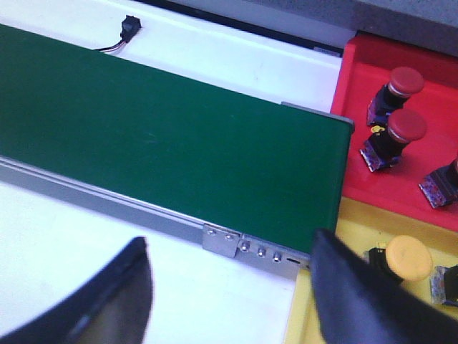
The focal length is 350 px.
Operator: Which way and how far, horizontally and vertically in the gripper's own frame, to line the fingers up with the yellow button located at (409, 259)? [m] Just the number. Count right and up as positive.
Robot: 0.145, -0.104
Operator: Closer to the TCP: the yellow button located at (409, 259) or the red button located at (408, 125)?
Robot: yellow button
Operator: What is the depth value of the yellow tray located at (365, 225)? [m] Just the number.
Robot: 0.378
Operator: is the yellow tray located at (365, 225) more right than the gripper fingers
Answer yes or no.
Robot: yes
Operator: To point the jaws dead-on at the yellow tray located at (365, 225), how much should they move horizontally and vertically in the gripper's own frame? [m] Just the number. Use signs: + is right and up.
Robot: 0.143, -0.123
